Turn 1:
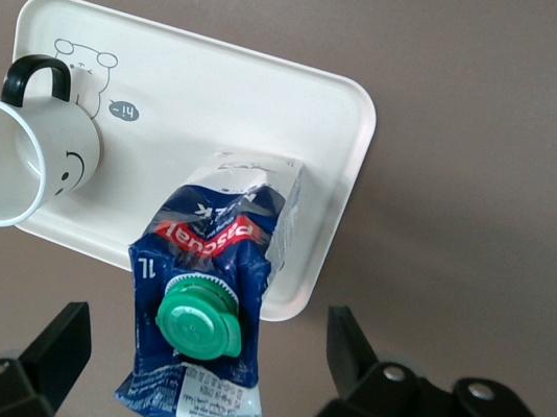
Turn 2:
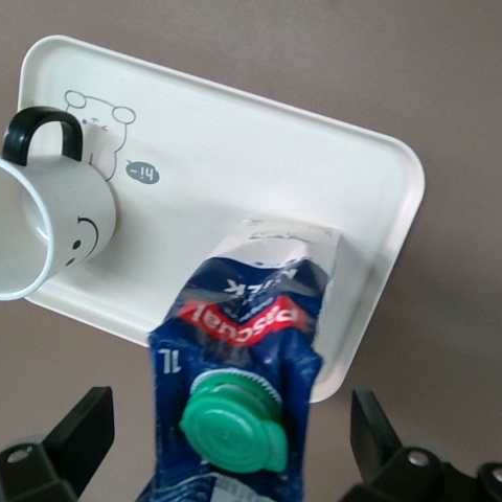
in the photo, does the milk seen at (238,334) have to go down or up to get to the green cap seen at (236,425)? down
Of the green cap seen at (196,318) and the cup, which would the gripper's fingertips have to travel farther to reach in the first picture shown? the cup
